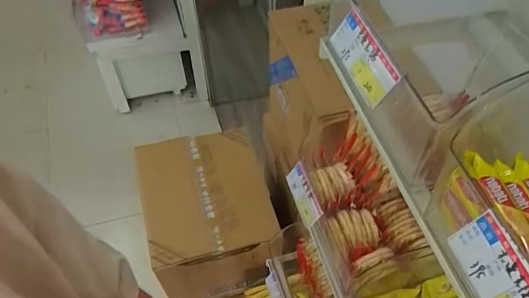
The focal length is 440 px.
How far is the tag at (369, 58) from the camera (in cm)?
40.7
